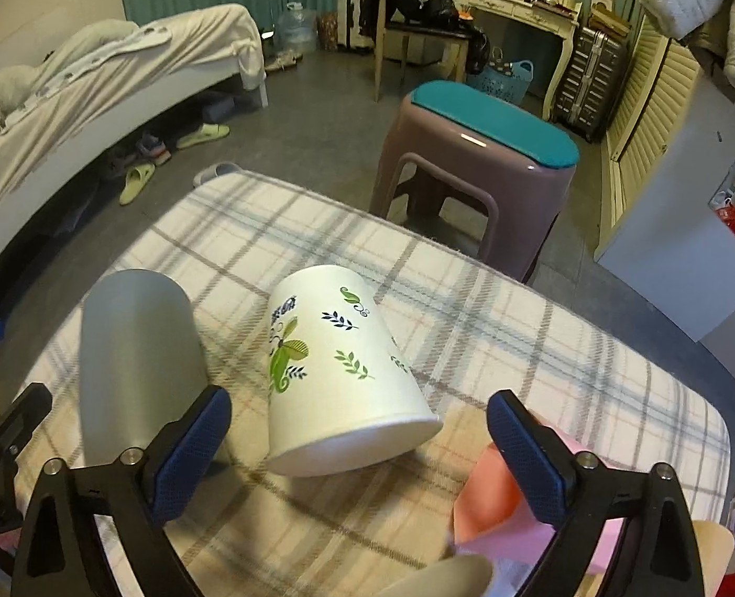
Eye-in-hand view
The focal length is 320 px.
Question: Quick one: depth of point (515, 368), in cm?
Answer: 17.5 cm

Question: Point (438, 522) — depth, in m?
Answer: 0.130 m

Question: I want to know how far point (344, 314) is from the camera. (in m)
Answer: 0.127 m

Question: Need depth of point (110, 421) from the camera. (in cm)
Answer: 8.5 cm

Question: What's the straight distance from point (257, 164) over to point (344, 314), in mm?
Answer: 1195 mm

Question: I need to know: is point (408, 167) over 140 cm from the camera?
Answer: no

